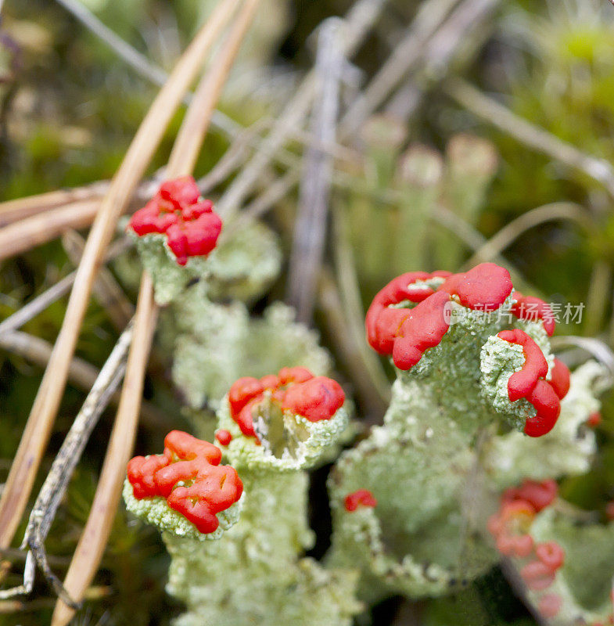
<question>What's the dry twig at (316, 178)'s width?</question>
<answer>2 mm</answer>
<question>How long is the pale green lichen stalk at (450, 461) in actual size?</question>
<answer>20 mm</answer>
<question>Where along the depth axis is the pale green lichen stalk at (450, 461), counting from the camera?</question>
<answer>55 mm</answer>
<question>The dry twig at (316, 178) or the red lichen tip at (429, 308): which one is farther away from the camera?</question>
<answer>The dry twig</answer>
